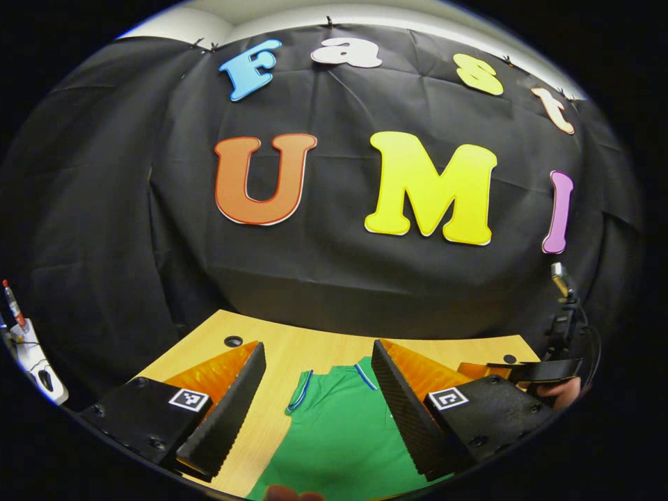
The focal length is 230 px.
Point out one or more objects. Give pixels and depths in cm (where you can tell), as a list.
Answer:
- small white side desk (35,355)
- table (296,348): 53.2 cm
- shirt (338,431)

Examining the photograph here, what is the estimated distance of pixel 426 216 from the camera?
521 millimetres

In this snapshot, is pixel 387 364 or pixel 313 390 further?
pixel 313 390

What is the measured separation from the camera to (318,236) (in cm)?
57.2

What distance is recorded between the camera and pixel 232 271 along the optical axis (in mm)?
617

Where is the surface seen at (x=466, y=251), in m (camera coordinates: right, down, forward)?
(0.352, 0.001, 0.516)

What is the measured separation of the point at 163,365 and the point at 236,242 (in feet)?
1.45

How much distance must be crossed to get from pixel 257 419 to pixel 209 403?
1.227 feet

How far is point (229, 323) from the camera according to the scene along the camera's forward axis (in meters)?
0.60

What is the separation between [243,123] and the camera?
53.6cm

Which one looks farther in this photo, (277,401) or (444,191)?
(444,191)

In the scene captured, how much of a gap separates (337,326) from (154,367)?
526 millimetres

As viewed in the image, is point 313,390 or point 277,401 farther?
point 313,390

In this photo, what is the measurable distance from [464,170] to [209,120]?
780 millimetres

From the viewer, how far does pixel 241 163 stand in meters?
0.55

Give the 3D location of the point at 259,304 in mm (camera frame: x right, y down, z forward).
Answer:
(-225, 187, 634)

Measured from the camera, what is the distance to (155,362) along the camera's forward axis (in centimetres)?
34.1

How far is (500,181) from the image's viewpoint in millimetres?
454
